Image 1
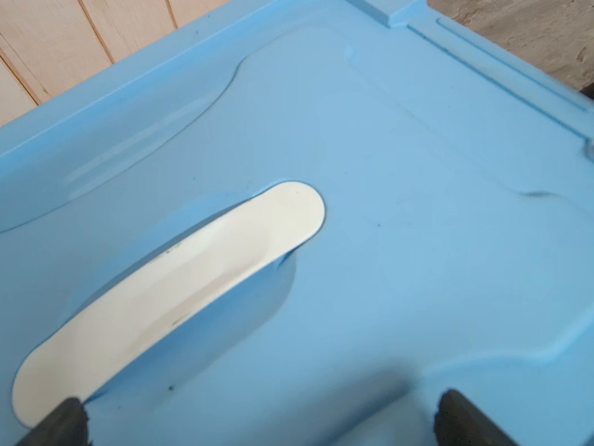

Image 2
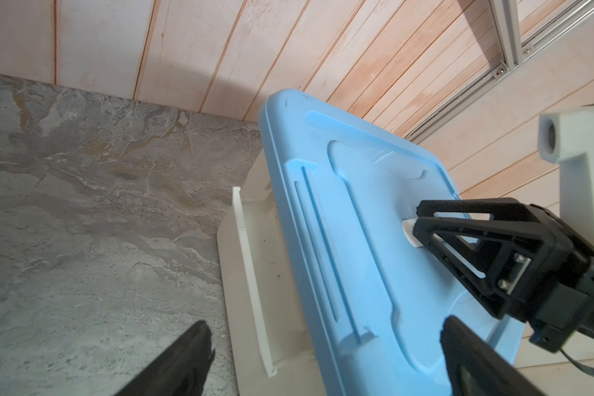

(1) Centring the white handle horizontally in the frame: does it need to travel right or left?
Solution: left
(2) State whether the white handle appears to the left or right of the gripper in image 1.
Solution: left
